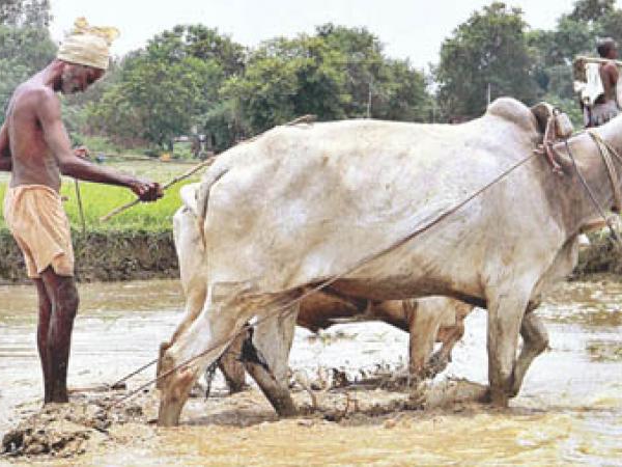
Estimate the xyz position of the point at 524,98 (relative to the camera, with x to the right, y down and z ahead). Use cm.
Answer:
(878, -557, 5444)

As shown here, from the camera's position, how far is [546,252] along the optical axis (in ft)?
23.6

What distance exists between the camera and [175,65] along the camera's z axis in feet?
184

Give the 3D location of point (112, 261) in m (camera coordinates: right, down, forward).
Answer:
(-2.51, 0.35, 16.79)

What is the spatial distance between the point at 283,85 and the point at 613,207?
3570 centimetres

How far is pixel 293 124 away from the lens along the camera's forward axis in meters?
7.42

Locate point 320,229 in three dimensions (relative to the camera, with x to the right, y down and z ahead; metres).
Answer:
(0.05, -0.02, 6.90)

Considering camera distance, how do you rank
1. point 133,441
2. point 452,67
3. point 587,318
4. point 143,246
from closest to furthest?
point 133,441 → point 587,318 → point 143,246 → point 452,67

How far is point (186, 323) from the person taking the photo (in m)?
7.64

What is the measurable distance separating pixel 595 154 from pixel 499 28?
147 ft

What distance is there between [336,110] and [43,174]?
118 ft

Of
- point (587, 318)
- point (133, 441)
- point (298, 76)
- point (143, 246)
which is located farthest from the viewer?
point (298, 76)

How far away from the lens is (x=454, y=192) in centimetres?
701

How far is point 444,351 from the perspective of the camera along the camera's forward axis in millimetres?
9354

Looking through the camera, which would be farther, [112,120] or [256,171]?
[112,120]

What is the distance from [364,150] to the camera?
23.1 ft

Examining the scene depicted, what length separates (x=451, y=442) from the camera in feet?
21.3

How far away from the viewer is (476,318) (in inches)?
507

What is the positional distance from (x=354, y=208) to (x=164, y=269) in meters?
10.3

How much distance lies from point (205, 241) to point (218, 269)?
0.21 meters

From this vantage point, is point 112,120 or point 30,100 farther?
point 112,120

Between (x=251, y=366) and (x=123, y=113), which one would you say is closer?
(x=251, y=366)

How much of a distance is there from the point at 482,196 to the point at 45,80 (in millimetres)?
2404
